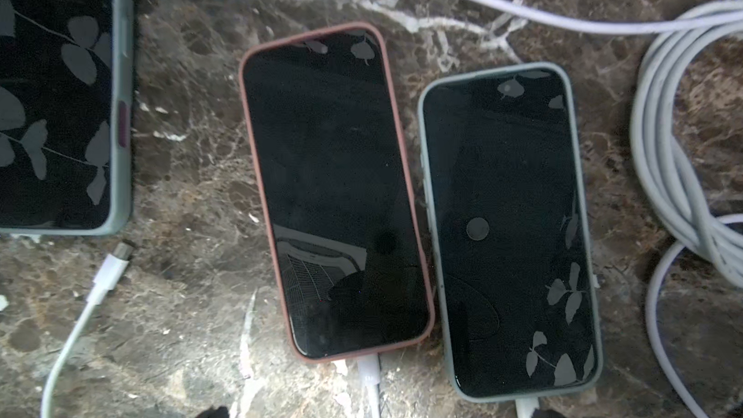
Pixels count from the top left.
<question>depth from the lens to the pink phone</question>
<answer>0.152 m</answer>
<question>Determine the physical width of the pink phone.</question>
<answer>0.074 m</answer>
